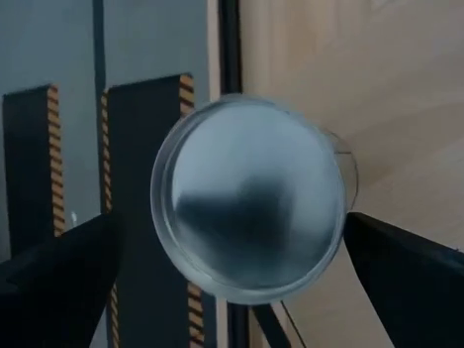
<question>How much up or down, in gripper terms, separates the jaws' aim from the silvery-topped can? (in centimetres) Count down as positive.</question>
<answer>-0.9</answer>
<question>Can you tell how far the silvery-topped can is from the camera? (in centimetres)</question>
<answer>10.6</answer>
